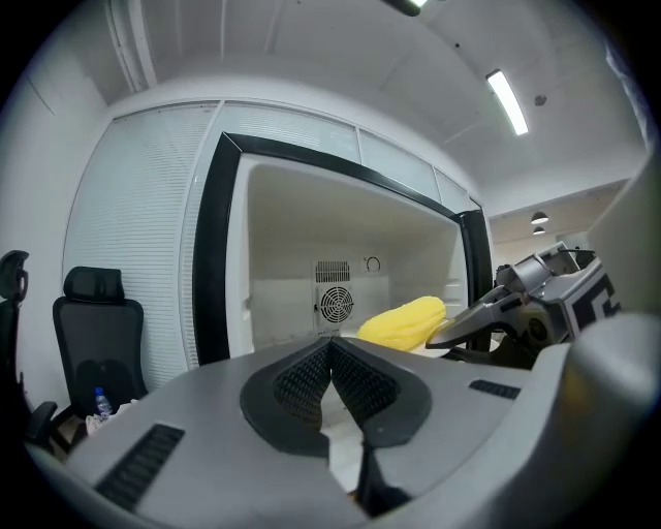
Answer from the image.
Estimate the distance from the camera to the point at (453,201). 157 centimeters.
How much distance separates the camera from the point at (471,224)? 23 centimeters.
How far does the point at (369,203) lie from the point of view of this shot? 16 centimeters.
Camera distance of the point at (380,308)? 38 centimeters.
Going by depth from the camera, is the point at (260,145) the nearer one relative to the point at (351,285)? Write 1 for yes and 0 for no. 1
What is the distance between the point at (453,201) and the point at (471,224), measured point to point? 197 centimeters.
